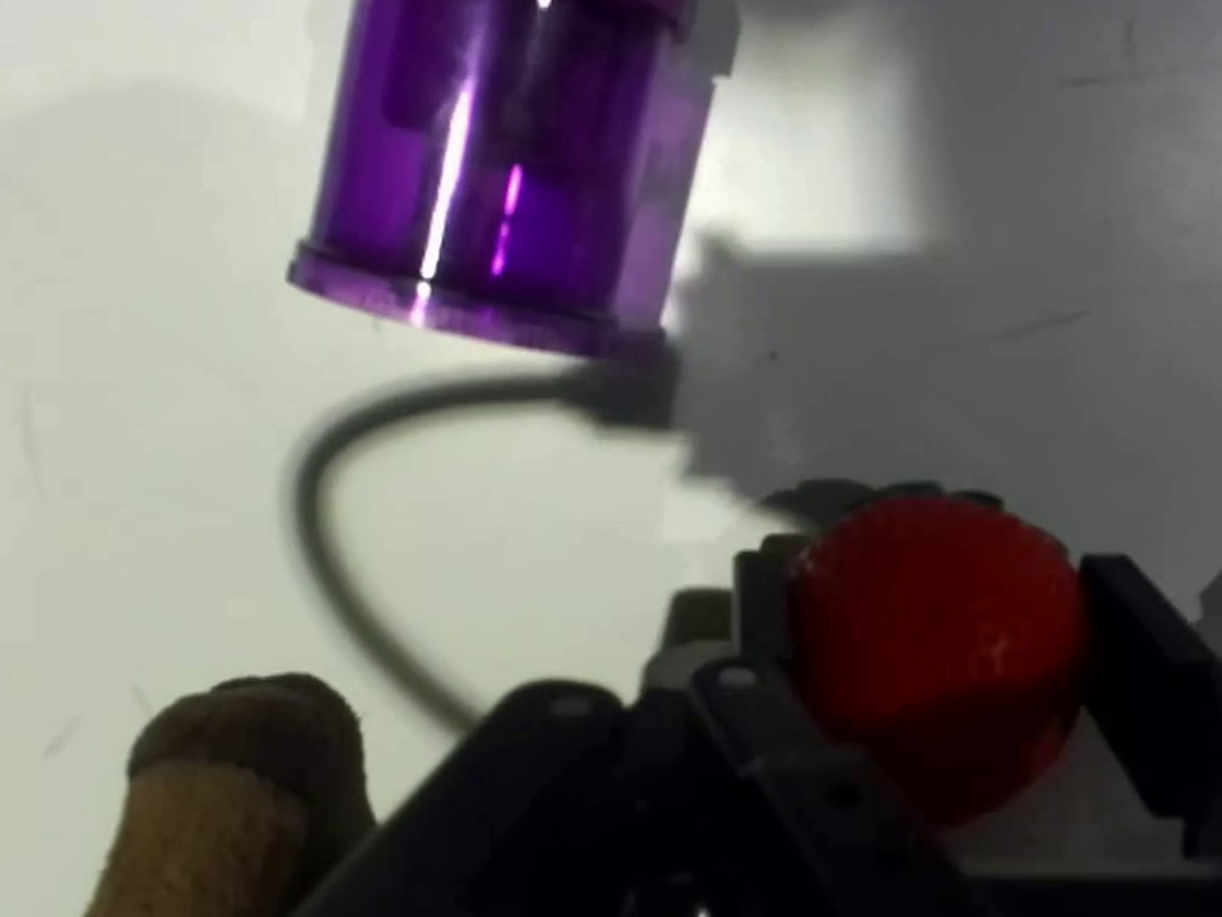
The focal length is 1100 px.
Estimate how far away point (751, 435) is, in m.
0.19
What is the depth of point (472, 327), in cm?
14.0
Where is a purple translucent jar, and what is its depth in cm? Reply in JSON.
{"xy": [506, 149], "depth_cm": 14.0}
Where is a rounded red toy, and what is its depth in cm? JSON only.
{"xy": [928, 628], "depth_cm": 14.6}
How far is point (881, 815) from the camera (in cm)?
9.4
